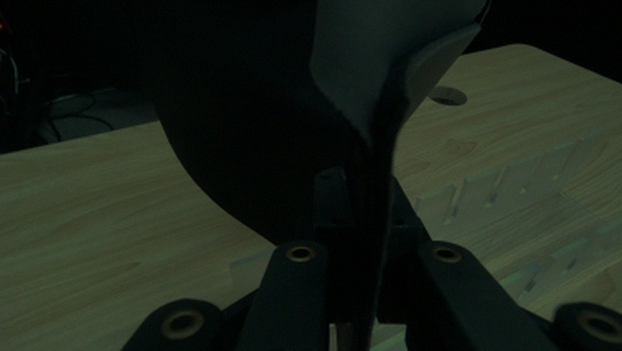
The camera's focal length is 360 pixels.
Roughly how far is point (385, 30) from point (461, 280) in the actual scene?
about 4.7 cm
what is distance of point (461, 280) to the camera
about 6.2 cm
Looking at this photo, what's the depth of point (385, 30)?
about 6.5 cm
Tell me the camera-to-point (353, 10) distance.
about 6.3 cm
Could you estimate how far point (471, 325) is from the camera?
about 5.2 cm
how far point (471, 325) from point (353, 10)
about 5.5 cm
